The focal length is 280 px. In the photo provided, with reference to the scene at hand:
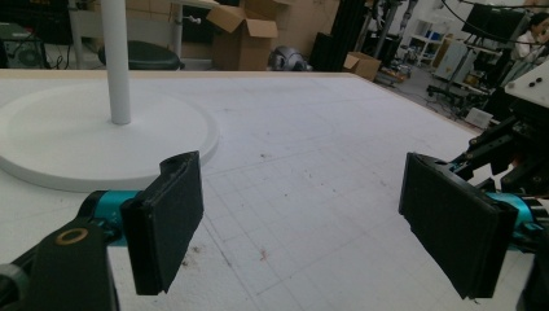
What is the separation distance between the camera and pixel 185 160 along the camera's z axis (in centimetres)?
8.9

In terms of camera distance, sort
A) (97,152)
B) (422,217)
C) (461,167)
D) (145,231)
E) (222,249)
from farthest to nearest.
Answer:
(461,167) → (97,152) → (222,249) → (422,217) → (145,231)

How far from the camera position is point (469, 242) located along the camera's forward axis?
6.9 centimetres

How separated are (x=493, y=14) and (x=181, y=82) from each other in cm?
384.4

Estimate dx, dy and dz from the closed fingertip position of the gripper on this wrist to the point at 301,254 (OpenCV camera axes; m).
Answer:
(0.011, 0.070, 0.107)

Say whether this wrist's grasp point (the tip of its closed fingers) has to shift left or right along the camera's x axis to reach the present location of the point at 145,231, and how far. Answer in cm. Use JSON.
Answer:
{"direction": "left", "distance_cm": 3.9}

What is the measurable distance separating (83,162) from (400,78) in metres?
3.997

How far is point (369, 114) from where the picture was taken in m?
0.534

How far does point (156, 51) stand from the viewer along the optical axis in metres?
1.252

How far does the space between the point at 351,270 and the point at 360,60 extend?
8.814 ft

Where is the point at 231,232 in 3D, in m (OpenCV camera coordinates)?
(-0.035, 0.061, 0.223)

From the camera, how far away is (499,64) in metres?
3.275

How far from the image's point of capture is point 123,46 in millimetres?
262

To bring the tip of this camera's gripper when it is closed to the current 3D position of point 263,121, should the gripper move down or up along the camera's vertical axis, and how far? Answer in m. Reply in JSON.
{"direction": "up", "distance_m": 0.057}

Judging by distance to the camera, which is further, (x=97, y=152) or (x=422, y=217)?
(x=97, y=152)

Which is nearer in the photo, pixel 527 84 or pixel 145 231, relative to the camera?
pixel 145 231

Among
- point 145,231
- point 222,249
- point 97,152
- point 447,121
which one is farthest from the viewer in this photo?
point 447,121

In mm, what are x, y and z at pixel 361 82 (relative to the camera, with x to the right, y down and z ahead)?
(230, -193, 740)

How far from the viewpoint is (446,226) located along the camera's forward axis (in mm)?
78

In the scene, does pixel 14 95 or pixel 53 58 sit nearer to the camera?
pixel 14 95

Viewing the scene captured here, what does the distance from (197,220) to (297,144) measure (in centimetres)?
28.6

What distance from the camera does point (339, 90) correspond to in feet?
2.066

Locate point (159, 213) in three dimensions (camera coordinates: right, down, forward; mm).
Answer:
(-28, 14, 67)

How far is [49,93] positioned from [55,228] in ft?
0.679

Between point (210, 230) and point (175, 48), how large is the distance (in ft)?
6.644

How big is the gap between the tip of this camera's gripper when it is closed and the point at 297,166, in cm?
21.2

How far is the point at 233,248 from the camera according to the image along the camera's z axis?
211 mm
